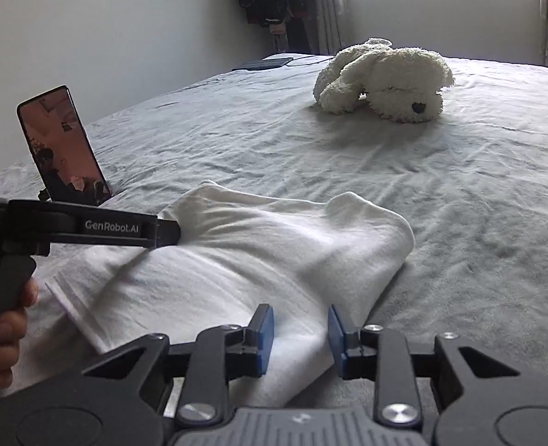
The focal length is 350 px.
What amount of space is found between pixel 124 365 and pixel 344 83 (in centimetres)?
53.0

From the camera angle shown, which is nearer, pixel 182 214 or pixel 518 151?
pixel 182 214

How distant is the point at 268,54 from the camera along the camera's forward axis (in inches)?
97.66

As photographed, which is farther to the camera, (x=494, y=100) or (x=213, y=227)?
(x=494, y=100)

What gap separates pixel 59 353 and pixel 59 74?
5.413 ft

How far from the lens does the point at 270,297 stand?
0.511 feet

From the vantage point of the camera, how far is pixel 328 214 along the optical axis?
0.24 m

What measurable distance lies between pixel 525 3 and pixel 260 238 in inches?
99.46

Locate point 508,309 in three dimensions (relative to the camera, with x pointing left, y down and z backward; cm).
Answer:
(-12.1, 4.5, -14.4)

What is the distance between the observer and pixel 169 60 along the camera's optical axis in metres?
1.82

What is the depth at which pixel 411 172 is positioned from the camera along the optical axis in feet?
1.00

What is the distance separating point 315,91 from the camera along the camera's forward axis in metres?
0.60

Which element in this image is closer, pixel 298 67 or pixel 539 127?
pixel 539 127

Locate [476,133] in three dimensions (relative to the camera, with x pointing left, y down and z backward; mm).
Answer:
(-259, -117, -379)

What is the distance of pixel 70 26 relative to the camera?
1274mm

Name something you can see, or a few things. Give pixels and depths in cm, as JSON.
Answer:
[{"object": "wrinkled grey sheet", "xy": [505, 210], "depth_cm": 22.6}, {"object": "cream plush toy dog", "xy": [381, 82], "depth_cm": 45.0}, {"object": "soft white cotton garment", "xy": [251, 255], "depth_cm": 18.1}]

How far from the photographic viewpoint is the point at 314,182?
316 mm

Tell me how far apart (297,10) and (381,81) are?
2.18 meters
